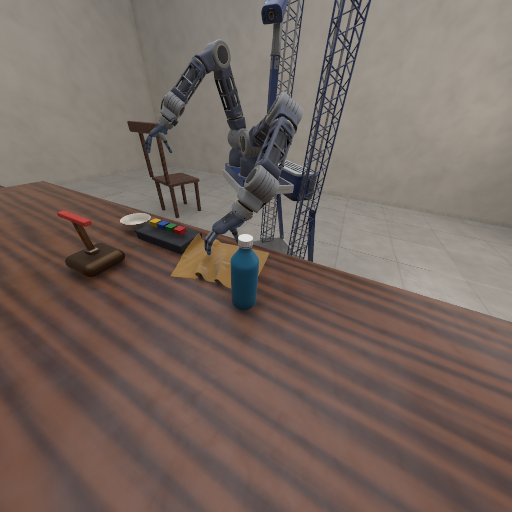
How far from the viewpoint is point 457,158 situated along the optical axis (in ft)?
9.166

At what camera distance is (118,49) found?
3574mm

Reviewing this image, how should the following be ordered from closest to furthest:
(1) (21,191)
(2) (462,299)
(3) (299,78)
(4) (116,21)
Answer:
(1) (21,191) < (2) (462,299) < (3) (299,78) < (4) (116,21)

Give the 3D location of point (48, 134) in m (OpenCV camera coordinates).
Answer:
(-3.416, -2.000, 3.083)

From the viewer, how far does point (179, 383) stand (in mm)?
345

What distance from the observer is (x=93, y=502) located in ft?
0.774

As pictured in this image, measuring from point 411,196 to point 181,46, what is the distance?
5.070 meters

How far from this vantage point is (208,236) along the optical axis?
537mm

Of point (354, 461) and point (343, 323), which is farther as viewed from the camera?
point (343, 323)

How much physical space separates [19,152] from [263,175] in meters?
4.579

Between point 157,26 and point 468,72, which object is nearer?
point 468,72

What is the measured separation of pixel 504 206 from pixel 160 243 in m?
4.708

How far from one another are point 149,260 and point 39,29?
4.787 meters

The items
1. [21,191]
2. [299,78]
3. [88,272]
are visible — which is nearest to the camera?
[88,272]

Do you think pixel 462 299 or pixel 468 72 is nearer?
pixel 462 299

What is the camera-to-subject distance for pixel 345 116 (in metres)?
3.081

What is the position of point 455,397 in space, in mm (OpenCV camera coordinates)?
(375, 266, 352)

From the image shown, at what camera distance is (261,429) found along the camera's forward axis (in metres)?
0.300

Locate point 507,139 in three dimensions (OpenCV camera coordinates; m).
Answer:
(3.373, -1.562, 2.512)

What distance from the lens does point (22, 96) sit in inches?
108.11

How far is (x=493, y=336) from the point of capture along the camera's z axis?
1.522 feet

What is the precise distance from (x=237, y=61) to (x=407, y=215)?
13.046ft

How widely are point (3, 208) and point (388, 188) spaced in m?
4.418
